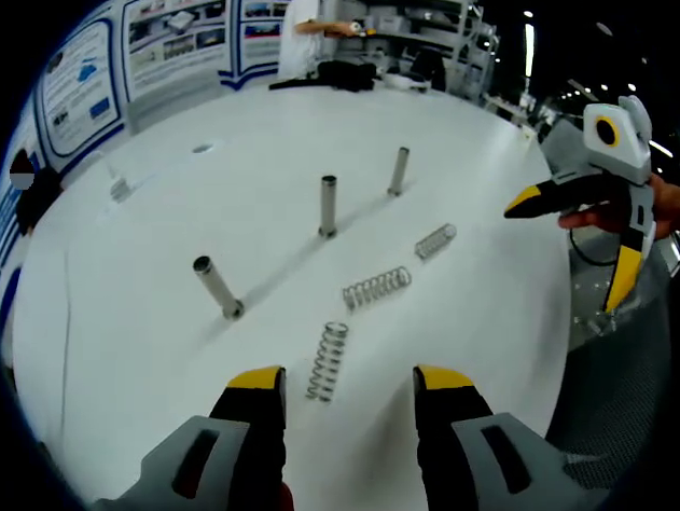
Depth to the spot at pixel x=178, y=232, please. Roughly is fine. Write numbers in words.
Twenty centimetres.

what is distance of the spot at pixel x=292, y=440 to the camera
Roughly is fine. Write numbers in words.
Ten centimetres.

Ranking the spot at pixel x=429, y=81 and the spot at pixel x=251, y=240 by distance from the camera, which comes out farther?
The spot at pixel x=429, y=81.

Next: depth of the spot at pixel x=371, y=106 minus depth of the spot at pixel x=396, y=346. Roughly is fine. Write numbers in words.
Thirty-nine centimetres.

What's the as-the-crow-flies distance from the spot at pixel x=292, y=440 to the spot at pixel x=371, y=106? Roughly is fine. Write numbers in words.
Sixty-nine centimetres.

Need depth of the spot at pixel x=361, y=396 from the camera. Roughly is fine. Write numbers in words.
Twelve centimetres.

